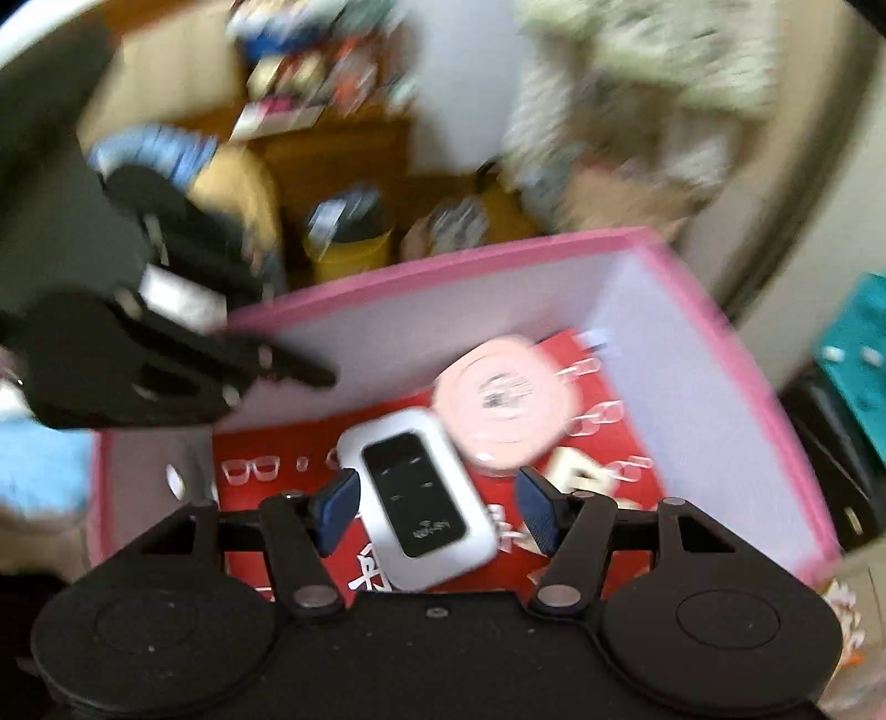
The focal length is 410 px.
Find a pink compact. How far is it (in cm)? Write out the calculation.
Pixel: (503, 403)
Edges: (469, 352), (543, 453)
Apparent size = sqrt((543 - 469)**2 + (453 - 352)**2) = 125 px
Physical size ~ 7.4 cm
Distance from the camera = focal length * physical size / apparent size = 410 * 7.4 / 125 = 24.3 cm
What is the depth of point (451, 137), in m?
1.336
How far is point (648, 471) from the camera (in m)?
0.230
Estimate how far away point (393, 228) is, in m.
1.030
